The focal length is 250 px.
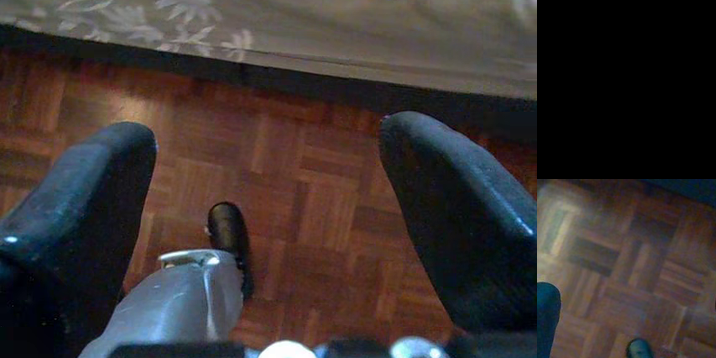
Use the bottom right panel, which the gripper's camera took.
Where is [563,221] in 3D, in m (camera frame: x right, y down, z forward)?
(-0.172, -0.128, 0.670)

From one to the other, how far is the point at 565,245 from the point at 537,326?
24.49 inches

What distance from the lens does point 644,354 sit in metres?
0.588

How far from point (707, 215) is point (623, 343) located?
1.394ft

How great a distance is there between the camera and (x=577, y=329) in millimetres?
654

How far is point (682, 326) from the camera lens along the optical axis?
0.664 metres

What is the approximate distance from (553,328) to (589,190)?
0.639 metres

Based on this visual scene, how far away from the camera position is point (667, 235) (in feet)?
2.240

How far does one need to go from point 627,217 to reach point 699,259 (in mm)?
231

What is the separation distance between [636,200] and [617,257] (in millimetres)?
167

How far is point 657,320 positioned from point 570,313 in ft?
0.786

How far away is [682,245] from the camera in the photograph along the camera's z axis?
0.685 m

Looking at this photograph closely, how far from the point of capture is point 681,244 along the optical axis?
685mm

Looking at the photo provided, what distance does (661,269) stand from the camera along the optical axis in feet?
2.229

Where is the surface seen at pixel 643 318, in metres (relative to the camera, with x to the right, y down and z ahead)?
(0.043, 0.137, 0.666)

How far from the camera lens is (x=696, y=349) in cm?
65.7

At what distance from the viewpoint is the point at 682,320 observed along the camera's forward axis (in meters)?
0.667

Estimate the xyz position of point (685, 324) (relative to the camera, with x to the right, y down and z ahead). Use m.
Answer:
(0.160, 0.154, 0.666)
